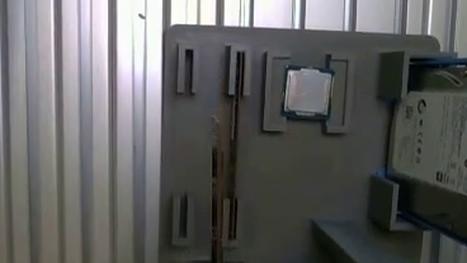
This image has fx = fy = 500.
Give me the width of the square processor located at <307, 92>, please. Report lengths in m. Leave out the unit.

0.034

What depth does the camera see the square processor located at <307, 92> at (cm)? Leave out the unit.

36.1

